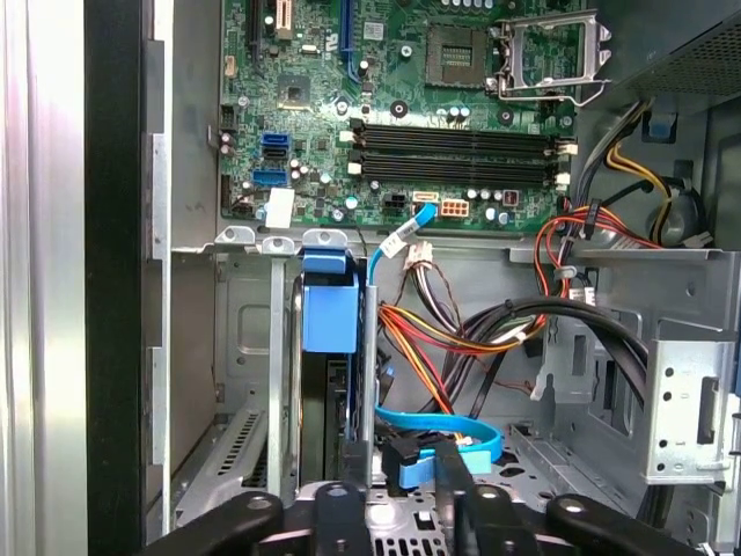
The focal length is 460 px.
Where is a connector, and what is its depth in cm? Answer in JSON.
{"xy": [454, 207], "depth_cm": 30.9}
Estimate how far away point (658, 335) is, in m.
0.23
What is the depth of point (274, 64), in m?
0.30
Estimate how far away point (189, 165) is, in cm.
24.7
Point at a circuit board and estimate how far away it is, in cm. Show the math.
Location: (408, 64)
Endpoints: (220, 116), (573, 116)
Apparent span = 573 - 220 = 353 px
Physical span ≈ 24.2 cm
Depth = focal length * physical span / apparent span = 460 * 24.2 / 353 = 31.5 cm
